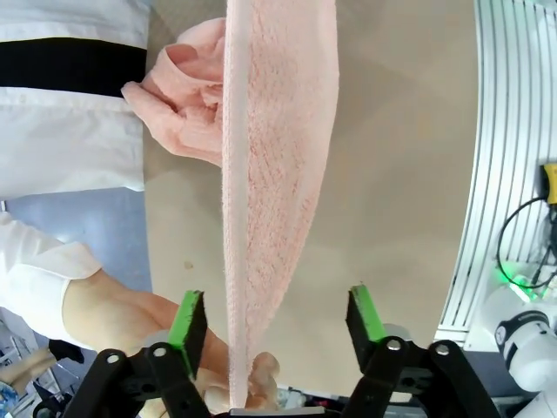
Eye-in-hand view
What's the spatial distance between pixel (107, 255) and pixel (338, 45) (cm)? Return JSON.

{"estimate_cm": 194.2}

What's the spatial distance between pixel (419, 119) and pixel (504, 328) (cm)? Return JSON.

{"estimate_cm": 44.0}

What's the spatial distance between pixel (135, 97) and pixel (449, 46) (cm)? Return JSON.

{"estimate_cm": 51.7}

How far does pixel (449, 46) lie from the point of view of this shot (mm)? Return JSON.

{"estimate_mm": 393}

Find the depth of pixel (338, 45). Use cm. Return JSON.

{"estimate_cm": 44.1}

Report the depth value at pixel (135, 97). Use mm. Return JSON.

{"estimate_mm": 471}

